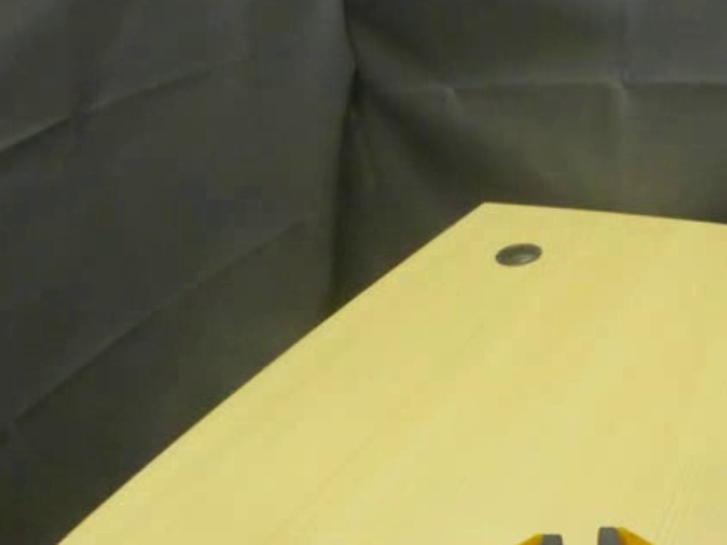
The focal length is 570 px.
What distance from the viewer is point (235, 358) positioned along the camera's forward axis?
1012mm

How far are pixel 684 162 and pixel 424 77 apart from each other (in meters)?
0.484

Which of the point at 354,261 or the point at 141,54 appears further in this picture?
the point at 354,261

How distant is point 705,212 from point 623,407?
466mm

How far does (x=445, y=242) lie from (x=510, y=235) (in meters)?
0.093

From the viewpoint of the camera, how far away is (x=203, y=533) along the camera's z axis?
0.369 metres

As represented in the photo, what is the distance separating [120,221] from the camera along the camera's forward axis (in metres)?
0.810

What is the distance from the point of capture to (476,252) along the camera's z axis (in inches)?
27.83

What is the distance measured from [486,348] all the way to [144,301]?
0.605 metres

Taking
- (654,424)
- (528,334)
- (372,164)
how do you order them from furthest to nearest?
(372,164) > (528,334) > (654,424)

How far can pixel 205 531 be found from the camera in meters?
0.371

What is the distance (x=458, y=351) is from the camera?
19.84 inches

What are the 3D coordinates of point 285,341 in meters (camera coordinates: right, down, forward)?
(-0.162, 0.151, 1.100)

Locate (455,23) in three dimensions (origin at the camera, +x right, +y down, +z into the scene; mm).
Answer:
(120, -474, 836)

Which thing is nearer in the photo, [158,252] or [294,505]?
[294,505]

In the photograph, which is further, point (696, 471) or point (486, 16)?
point (486, 16)

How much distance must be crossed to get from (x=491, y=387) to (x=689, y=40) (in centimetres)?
58.5

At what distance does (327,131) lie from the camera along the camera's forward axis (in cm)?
108.0

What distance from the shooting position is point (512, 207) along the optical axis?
834mm

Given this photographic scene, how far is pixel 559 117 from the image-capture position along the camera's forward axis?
77.3cm

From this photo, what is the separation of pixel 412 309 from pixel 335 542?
1.057ft

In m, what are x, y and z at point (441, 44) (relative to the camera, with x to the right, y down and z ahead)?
(0.104, -0.443, 0.870)

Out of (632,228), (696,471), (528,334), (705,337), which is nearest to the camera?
(696,471)
